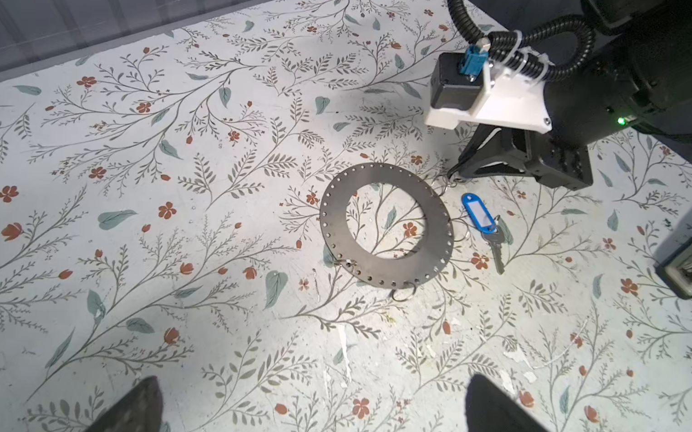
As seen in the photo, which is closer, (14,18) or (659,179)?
(14,18)

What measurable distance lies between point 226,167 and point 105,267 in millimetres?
139

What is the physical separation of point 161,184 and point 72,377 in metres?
0.165

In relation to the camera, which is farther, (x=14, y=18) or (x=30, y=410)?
(x=14, y=18)

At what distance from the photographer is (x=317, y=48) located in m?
0.434

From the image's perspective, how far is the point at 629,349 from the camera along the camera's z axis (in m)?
0.322

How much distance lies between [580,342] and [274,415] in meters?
0.287

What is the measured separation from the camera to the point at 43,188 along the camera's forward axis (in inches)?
10.16

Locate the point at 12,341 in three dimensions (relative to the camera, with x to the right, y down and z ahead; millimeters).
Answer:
(-252, 89, 203)

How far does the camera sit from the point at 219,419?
21.5 centimetres

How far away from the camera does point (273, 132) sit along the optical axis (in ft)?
1.144

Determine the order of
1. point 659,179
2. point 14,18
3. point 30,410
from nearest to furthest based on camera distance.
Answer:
point 30,410, point 14,18, point 659,179

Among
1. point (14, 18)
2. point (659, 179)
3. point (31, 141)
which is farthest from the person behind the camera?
point (659, 179)

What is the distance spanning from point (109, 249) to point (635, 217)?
0.573 meters

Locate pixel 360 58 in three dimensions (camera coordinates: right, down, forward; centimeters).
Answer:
(1.7, -21.0, 44.3)

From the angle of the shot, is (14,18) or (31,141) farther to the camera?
(14,18)

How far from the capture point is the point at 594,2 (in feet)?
0.688

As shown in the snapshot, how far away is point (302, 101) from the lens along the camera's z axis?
0.381 m

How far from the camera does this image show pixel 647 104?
22.1cm

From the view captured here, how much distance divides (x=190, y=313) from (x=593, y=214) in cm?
45.0

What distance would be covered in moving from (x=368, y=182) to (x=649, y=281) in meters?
0.315

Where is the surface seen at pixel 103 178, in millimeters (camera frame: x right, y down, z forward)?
(-239, -35, 276)

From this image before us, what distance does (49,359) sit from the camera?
204 millimetres
